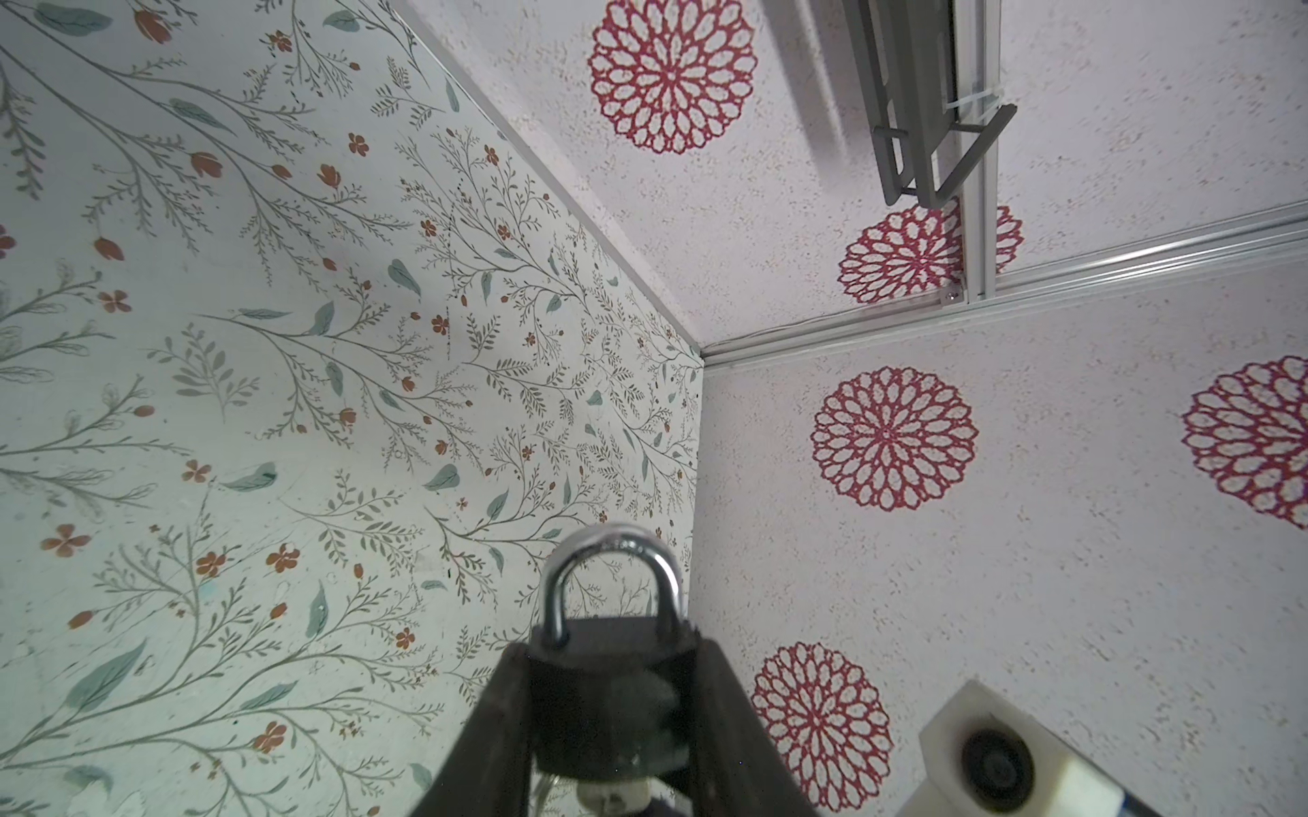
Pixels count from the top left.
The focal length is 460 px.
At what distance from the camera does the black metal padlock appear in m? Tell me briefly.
I'd say 0.079 meters.
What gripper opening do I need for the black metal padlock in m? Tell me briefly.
0.031 meters or so.
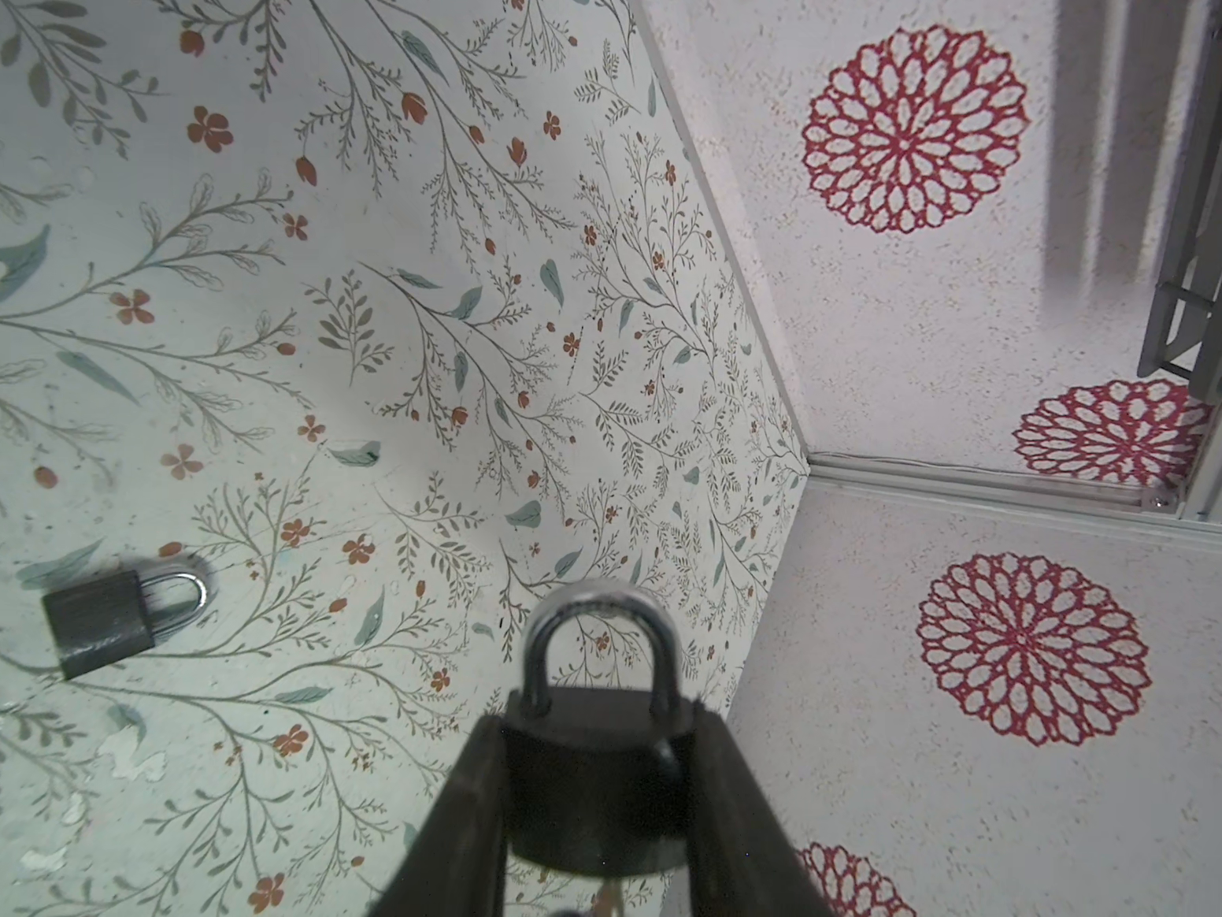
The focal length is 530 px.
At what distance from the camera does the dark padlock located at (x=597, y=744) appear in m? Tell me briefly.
I'd say 0.082 meters.
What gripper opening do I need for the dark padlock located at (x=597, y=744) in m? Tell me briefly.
0.031 meters or so.
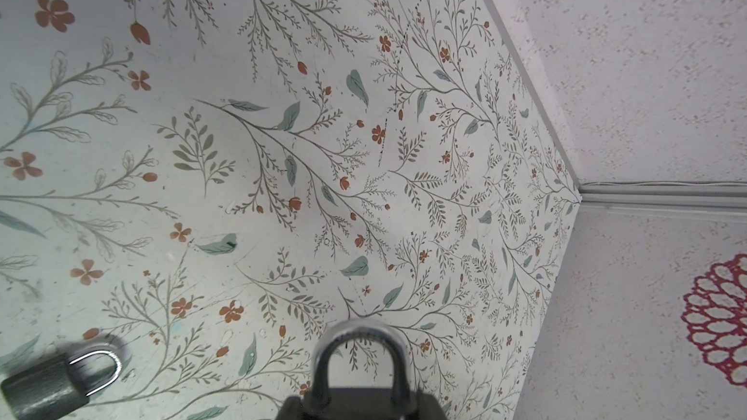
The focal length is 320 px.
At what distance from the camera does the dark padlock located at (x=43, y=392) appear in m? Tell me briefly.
I'd say 0.181 meters.
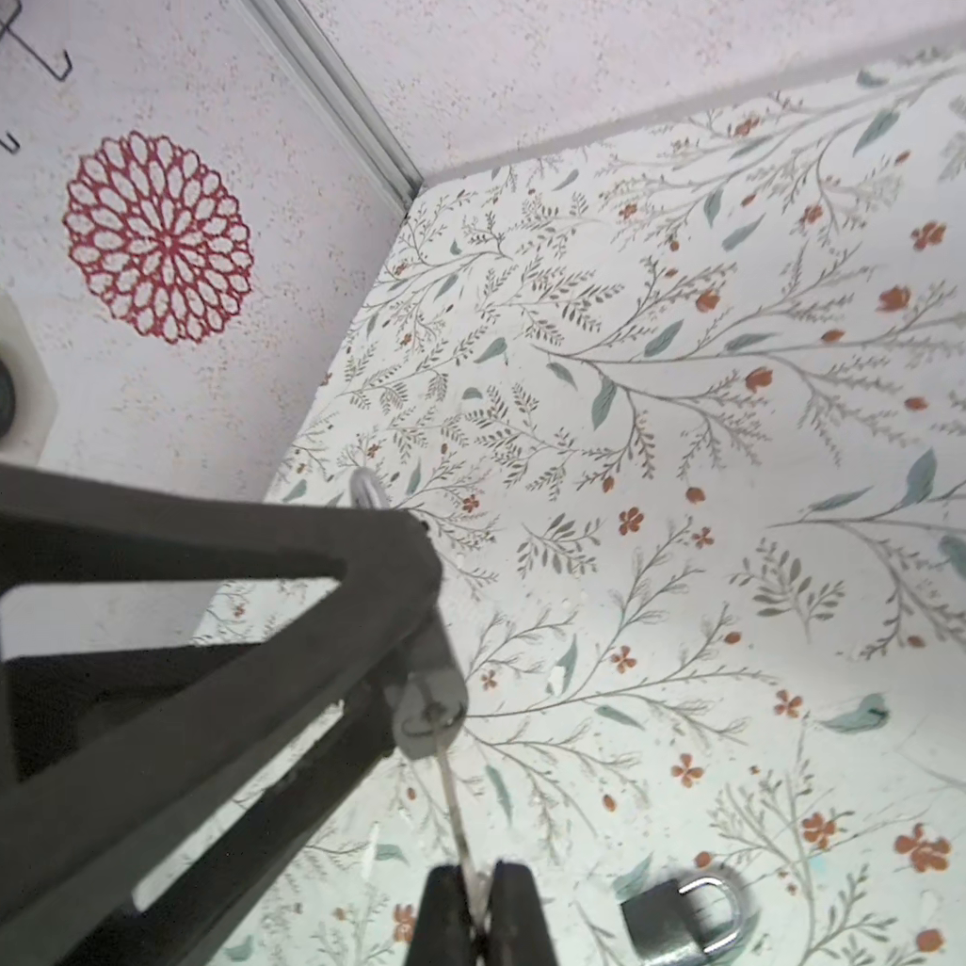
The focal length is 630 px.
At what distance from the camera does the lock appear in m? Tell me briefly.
I'd say 0.265 meters.
